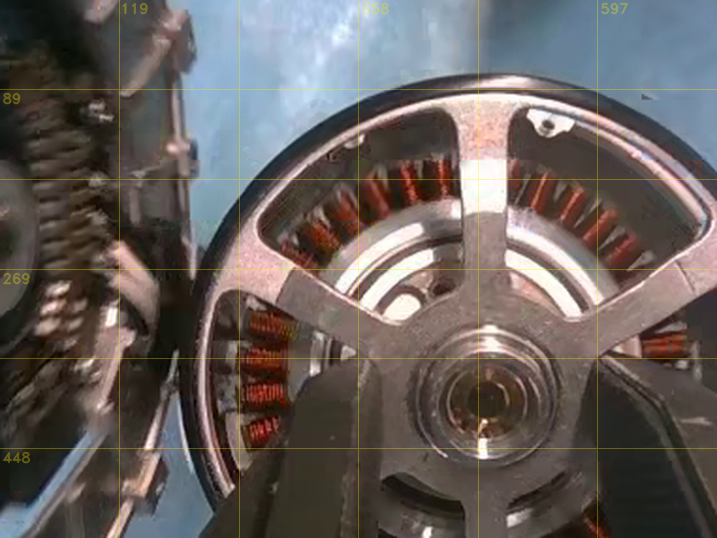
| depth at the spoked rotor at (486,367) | 9.5 cm. |
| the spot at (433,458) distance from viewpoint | 9.7 cm. |
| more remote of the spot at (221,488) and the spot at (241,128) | The spot at (241,128). |
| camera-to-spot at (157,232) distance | 10.9 cm. |
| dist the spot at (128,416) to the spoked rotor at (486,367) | 5.0 cm. |
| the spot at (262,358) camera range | 10.5 cm. |
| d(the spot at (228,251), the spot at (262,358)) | 1.6 cm. |
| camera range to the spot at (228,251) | 10.3 cm. |
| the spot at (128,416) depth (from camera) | 10.4 cm. |
